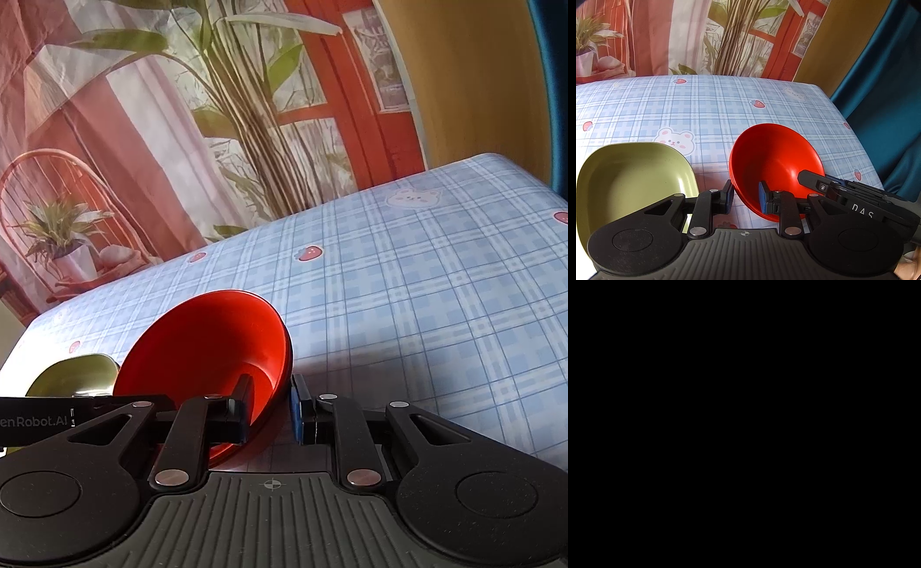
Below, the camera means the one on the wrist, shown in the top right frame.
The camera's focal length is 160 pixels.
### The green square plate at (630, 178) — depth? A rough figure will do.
The green square plate at (630, 178) appears at a camera distance of 16 cm.

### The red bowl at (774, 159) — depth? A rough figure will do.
The red bowl at (774, 159) appears at a camera distance of 21 cm.

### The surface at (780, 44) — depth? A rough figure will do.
The surface at (780, 44) appears at a camera distance of 39 cm.

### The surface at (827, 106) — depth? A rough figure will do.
The surface at (827, 106) appears at a camera distance of 43 cm.

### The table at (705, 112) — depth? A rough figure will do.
The table at (705, 112) appears at a camera distance of 28 cm.

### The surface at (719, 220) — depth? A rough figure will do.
The surface at (719, 220) appears at a camera distance of 18 cm.

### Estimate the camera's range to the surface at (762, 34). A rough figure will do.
The camera depth at the surface at (762, 34) is 36 cm.

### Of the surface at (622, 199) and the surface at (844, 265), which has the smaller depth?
Comparing how far the surface at (622, 199) and the surface at (844, 265) are from the camera, the nearer is the surface at (844, 265).

